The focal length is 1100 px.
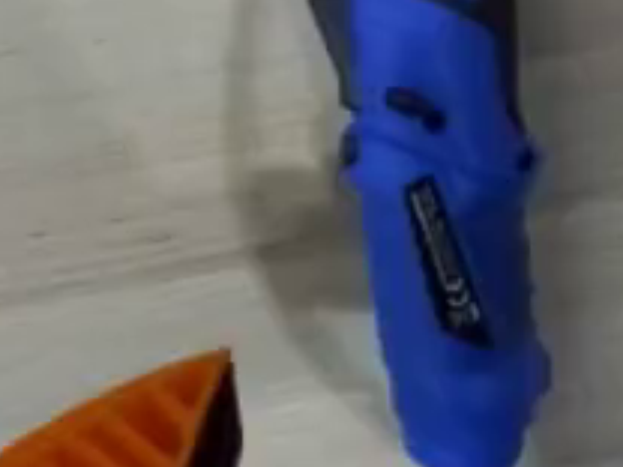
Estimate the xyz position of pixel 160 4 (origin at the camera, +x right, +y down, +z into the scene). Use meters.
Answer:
(-0.042, -0.066, 0.335)

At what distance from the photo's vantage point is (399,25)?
292mm

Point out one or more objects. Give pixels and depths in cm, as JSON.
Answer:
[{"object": "screwdriver", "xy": [432, 190], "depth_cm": 29.5}]

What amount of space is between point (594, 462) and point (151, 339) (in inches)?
5.88

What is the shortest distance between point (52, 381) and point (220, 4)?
13.0cm

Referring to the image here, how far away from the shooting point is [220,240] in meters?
0.347

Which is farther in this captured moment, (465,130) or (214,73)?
(214,73)

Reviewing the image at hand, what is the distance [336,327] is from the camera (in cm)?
35.0

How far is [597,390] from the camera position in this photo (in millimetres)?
346

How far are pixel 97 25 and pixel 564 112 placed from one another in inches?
5.50

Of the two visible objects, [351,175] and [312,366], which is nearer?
[351,175]

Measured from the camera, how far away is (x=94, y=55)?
34.0 centimetres

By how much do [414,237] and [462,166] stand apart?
0.92 inches

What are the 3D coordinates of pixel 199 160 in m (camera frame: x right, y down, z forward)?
(-0.033, -0.022, 0.343)

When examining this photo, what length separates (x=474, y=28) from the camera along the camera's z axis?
0.292m

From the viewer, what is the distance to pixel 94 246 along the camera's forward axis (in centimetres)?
35.2

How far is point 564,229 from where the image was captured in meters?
0.336
